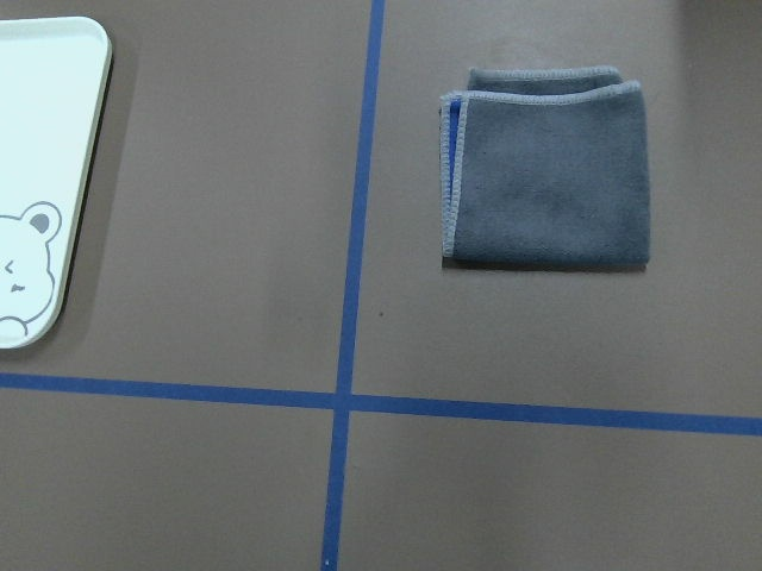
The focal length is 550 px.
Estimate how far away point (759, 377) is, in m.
0.321
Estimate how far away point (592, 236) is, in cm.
34.7
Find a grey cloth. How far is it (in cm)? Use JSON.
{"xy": [543, 148], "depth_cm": 36.3}
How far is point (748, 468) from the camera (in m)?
0.310
